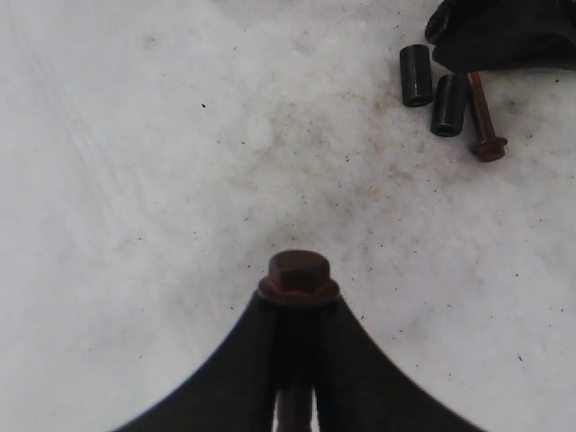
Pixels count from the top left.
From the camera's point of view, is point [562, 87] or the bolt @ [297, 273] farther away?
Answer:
Point [562, 87].
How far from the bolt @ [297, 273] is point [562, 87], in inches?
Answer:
About 10.5 inches.
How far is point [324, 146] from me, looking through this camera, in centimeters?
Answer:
About 26.9 centimeters.
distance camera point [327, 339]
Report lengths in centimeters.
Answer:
About 9.1 centimeters.
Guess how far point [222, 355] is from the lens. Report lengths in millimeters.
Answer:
About 83 millimeters.
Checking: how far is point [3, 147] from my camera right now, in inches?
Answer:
About 10.0 inches.
